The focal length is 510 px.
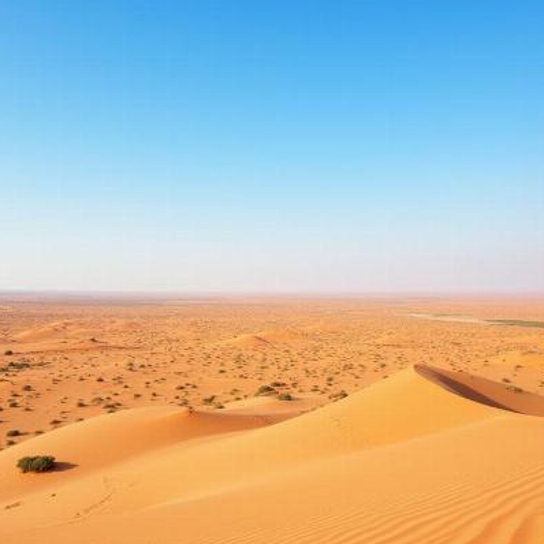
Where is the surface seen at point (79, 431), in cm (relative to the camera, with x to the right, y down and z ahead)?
(-631, 525, 1622)

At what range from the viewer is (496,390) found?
66.9ft

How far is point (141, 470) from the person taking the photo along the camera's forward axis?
12.4 m

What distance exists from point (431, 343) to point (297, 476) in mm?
43987

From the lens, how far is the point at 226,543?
5199mm

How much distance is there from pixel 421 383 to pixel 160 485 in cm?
876

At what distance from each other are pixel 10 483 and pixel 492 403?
50.3 feet

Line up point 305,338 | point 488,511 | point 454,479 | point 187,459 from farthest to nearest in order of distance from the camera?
1. point 305,338
2. point 187,459
3. point 454,479
4. point 488,511

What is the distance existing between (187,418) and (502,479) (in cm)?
1238

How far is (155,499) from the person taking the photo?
1000cm

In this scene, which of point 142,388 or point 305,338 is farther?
point 305,338

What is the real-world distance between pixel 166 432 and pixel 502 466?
1152 cm

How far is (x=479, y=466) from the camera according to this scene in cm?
771

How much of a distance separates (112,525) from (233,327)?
6984cm

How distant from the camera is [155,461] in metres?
13.3

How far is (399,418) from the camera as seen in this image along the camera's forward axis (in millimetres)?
14467

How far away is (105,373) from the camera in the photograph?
3243 centimetres

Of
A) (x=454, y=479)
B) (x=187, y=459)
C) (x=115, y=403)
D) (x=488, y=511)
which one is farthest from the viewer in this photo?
(x=115, y=403)

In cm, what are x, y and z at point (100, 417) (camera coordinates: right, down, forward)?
(-609, 519, 1757)

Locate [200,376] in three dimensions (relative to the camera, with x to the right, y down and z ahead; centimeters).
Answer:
(-464, 675, 3233)

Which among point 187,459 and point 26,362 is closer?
point 187,459

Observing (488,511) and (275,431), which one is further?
(275,431)

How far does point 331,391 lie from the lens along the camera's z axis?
27.4 meters
